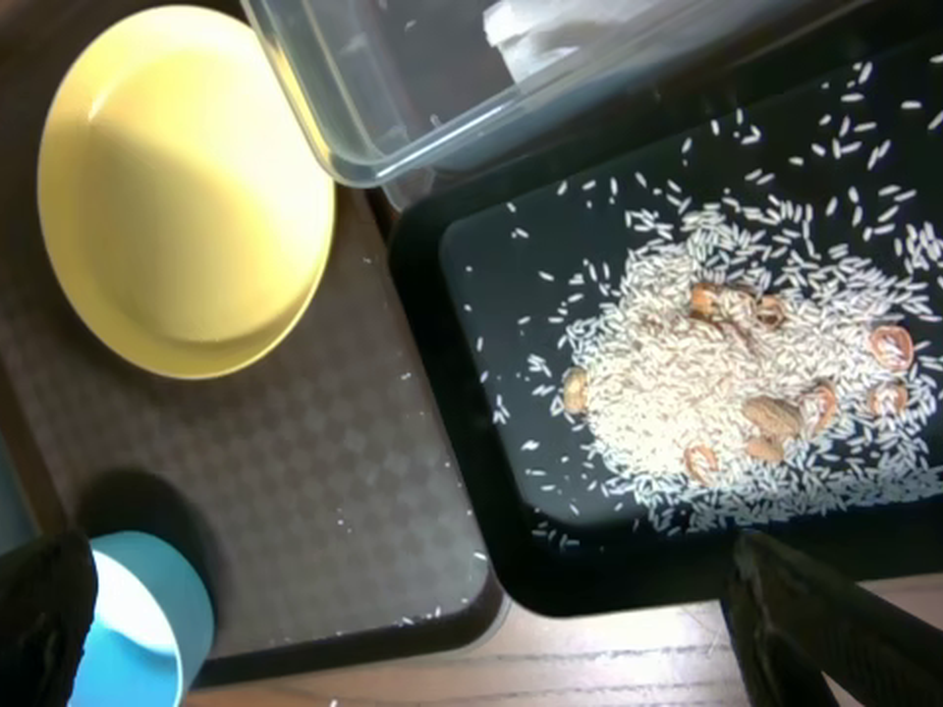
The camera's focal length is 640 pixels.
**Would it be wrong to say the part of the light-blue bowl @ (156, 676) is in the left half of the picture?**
no

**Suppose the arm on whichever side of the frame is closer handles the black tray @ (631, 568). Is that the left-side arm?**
no

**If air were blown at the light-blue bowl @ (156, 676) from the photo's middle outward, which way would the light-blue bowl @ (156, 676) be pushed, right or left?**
left

